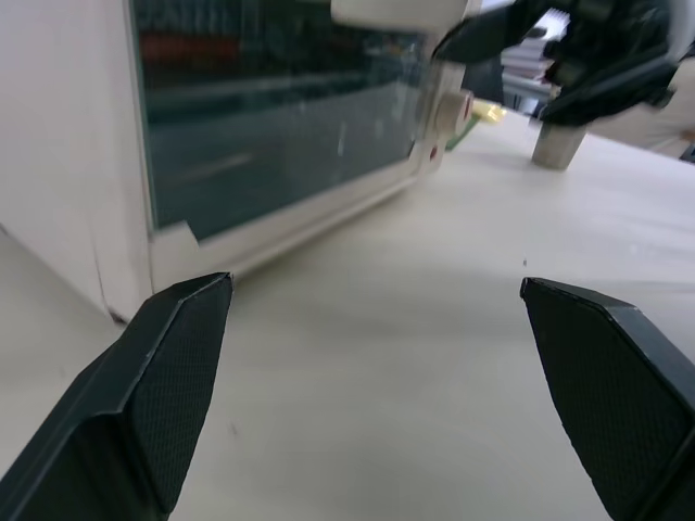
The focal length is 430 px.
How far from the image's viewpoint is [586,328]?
7.6 cm

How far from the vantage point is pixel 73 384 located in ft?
0.199

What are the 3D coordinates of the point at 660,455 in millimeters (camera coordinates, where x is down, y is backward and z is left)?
(28, -61, -45)

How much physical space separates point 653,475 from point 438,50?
24.6 centimetres

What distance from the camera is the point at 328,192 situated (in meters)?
0.248

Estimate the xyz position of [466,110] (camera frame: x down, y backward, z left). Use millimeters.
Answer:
(-123, -346, -97)

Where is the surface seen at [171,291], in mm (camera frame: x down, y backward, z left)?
(6, -81, 33)

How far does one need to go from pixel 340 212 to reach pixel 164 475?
21.6cm

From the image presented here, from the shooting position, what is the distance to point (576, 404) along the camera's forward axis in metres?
0.080

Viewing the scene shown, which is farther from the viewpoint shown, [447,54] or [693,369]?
[447,54]

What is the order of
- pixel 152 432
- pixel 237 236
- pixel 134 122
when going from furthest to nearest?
pixel 237 236
pixel 134 122
pixel 152 432

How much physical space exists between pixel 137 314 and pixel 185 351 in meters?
0.011

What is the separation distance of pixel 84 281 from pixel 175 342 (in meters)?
0.144

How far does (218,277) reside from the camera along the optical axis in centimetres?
9.4

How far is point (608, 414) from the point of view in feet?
0.233

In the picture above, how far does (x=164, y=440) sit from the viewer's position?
0.065m

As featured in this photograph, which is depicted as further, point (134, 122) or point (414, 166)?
point (414, 166)

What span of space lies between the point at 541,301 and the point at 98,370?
0.283 ft

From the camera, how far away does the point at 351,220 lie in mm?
319

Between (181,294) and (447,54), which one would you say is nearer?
(181,294)

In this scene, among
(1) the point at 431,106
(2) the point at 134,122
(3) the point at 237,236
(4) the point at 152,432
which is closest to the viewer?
(4) the point at 152,432

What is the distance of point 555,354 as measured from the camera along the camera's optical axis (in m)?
0.087
